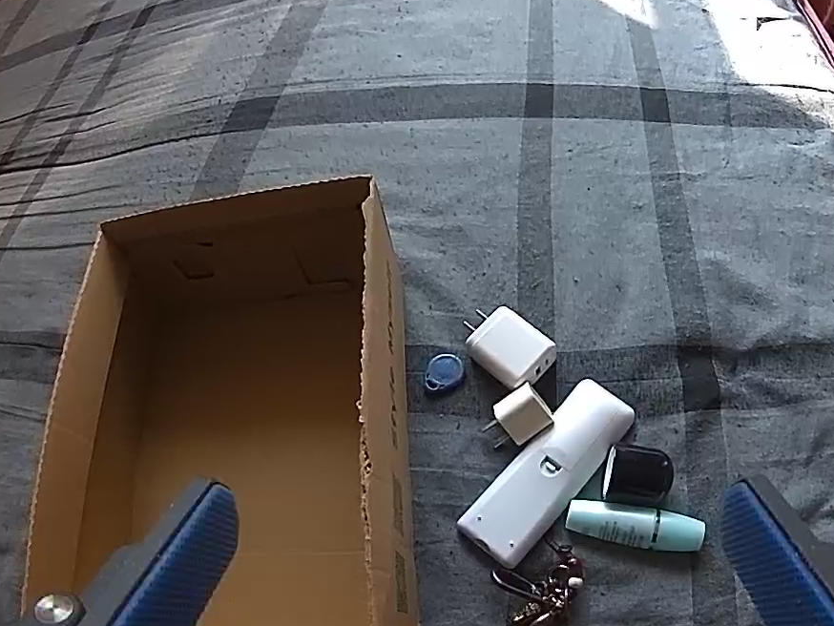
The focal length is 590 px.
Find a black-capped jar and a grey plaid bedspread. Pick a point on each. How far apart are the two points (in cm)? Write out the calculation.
Black-capped jar: pixel (639, 469), depth ≈ 33.8 cm
Grey plaid bedspread: pixel (591, 147), depth ≈ 51.7 cm
Gap across the image ≈ 24.6 cm
Depth gap = 51.7 - 33.8 = 17.9 cm
Distance = sqrt(gap across the image^2 + depth gap^2) = sqrt(24.6^2 + 17.9^2) = 30.4 cm
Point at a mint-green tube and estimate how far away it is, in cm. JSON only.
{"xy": [635, 527], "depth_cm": 33.1}
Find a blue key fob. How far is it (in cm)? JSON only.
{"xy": [443, 371], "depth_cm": 40.8}
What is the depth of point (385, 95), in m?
0.573
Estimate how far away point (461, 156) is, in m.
0.520
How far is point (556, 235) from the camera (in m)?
0.467
